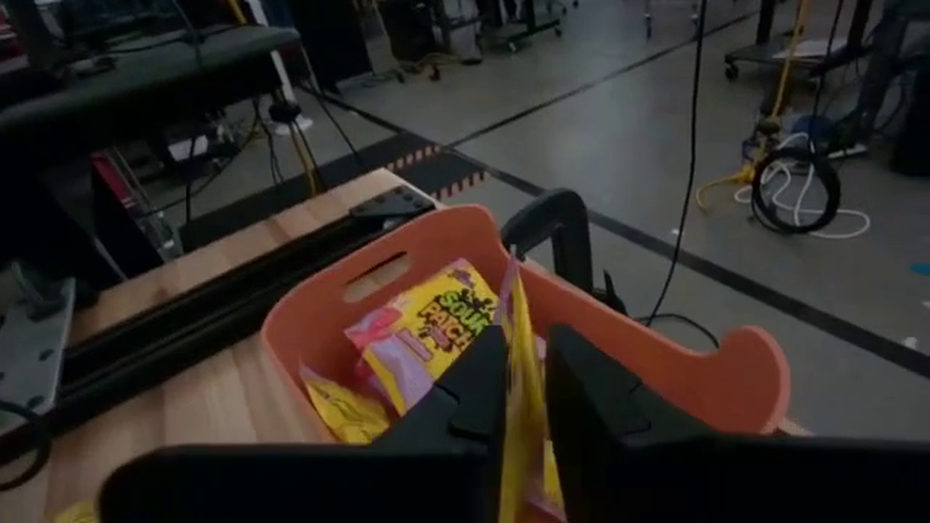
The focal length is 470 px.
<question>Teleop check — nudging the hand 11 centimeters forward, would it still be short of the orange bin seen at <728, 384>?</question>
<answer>nope</answer>
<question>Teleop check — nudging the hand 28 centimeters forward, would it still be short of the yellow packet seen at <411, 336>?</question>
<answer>nope</answer>
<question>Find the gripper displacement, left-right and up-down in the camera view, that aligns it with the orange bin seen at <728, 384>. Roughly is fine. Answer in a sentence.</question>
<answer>Translate 9 centimeters right and 5 centimeters down.</answer>
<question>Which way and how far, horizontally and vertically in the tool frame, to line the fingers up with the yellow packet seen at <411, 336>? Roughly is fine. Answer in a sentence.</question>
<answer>To center the yellow packet seen at <411, 336> on the tool axis, the gripper moves 4 centimeters left and 6 centimeters down.</answer>
